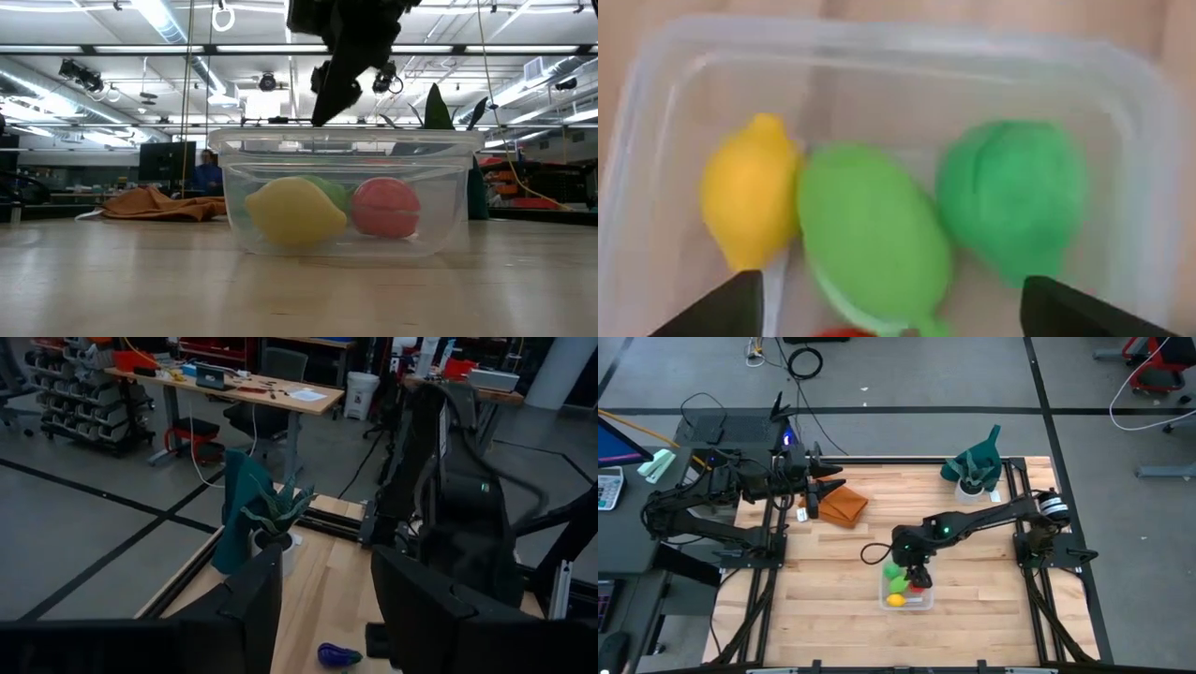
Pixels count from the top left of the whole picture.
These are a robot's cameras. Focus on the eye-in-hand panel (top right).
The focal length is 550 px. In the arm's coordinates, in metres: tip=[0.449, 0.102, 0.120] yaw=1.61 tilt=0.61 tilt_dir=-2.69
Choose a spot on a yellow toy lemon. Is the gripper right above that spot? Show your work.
Yellow toy lemon: pixel (750, 193)
Where the gripper would land: (930, 304)
Offset right in the picture ≈ -0.062 m
Offset up in the picture ≈ 0.039 m
Picture right, in the arm's axes = (cos(yaw), sin(yaw)) = (cos(1.61), sin(1.61)) = (-0.039, 0.999)
Picture up, in the arm's axes = (-sin(yaw), cos(yaw)) = (-0.999, -0.039)
Move = offset right × picture right + offset up × picture up = -0.062 × (-0.039, 0.999) + 0.039 × (-0.999, -0.039) = (-0.037, -0.063) m
Target = tip + move = (0.449, 0.102) + (-0.037, -0.063) = (0.412, 0.039) m
Distance to move = √((-0.037)² + (-0.063)²) = 0.073 m
Lined up (within 0.02 m)? 0.073 ≥ 0.02, so no
